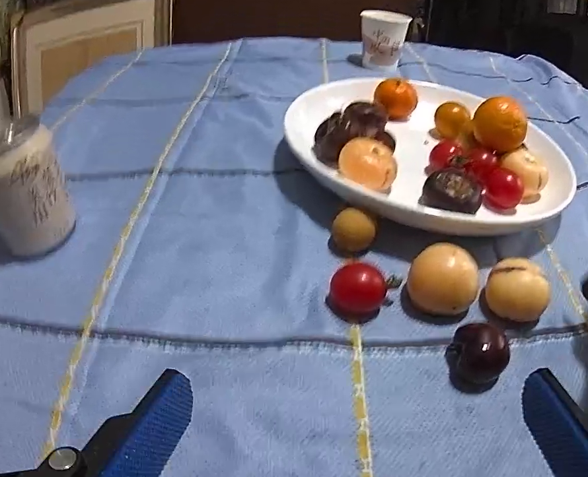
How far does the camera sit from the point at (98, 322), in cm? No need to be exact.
22cm from the camera.
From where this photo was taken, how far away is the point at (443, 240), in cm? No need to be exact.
27cm.
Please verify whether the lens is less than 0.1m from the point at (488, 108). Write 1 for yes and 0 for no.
0
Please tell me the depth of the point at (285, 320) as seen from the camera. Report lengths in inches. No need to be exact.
Depth: 9in.
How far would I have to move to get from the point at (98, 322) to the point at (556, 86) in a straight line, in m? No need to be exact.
Somewhere around 0.72m.
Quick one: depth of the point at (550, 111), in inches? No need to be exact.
It's about 19in away.
